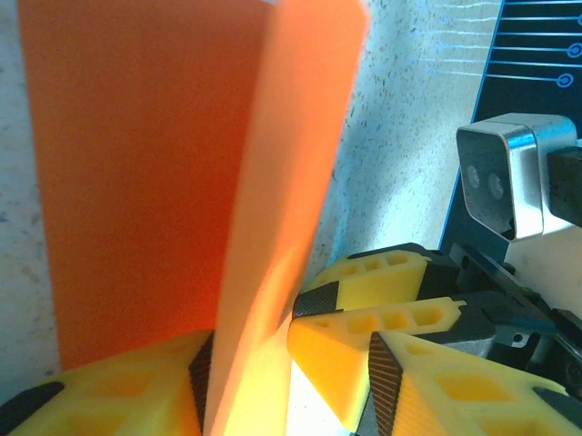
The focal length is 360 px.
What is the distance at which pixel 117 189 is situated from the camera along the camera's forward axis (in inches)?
2.83

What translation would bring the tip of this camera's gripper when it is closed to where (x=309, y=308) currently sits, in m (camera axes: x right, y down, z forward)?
(0.007, 0.006, 0.063)

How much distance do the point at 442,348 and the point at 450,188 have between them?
44.3cm

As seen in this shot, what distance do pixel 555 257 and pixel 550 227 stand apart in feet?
0.065

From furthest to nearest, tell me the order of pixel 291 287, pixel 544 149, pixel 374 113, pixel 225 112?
1. pixel 374 113
2. pixel 291 287
3. pixel 544 149
4. pixel 225 112

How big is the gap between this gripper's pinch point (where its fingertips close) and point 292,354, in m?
0.050

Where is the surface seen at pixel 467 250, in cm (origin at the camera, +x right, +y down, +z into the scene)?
(8.4, 1.5, 16.6)

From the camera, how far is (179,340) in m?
0.081

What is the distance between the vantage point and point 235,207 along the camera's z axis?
105 millimetres

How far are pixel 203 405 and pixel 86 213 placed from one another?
47 mm

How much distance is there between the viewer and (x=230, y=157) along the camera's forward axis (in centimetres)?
9.7

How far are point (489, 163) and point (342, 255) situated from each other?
8.6 cm

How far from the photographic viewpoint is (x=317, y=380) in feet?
0.429

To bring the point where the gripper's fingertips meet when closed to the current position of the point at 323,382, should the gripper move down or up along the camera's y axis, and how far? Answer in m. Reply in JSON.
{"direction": "down", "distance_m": 0.026}

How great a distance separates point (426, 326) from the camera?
0.119 meters

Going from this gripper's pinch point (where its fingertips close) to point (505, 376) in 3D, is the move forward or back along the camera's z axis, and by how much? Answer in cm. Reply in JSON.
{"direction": "back", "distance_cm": 2.8}

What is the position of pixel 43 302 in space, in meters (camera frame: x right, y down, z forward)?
(-0.046, 0.016, 0.065)

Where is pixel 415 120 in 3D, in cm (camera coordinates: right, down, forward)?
(8.5, -6.6, 24.1)

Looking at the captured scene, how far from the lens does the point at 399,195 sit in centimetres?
26.1

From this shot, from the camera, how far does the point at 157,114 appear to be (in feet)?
0.245

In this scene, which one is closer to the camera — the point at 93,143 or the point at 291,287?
the point at 93,143

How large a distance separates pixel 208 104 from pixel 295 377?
0.147 m

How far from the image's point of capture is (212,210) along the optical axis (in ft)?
0.320

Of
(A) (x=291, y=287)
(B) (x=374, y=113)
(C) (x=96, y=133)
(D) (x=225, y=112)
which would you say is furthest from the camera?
(B) (x=374, y=113)

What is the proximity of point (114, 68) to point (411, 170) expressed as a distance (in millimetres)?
241

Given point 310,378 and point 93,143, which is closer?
point 93,143
